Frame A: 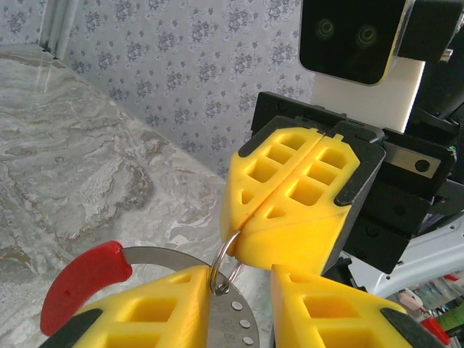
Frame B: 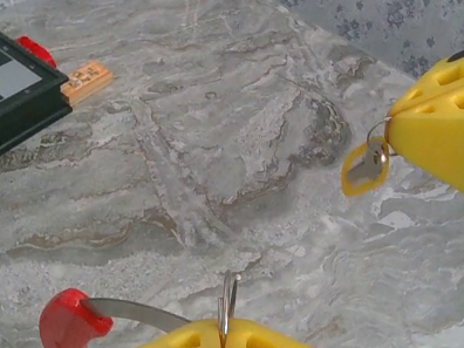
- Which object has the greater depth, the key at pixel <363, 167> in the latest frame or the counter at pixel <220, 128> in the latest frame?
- The counter.
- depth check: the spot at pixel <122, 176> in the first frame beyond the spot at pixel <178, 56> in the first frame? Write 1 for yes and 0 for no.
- 0
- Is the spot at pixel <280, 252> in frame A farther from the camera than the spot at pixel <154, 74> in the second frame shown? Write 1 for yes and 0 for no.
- 0
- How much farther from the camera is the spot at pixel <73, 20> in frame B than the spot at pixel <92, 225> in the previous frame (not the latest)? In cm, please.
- 15.7 centimeters.
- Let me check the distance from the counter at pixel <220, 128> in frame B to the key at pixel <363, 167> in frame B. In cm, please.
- 30.5 centimeters.
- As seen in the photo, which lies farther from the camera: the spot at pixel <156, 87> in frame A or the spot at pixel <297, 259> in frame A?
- The spot at pixel <156, 87> in frame A.
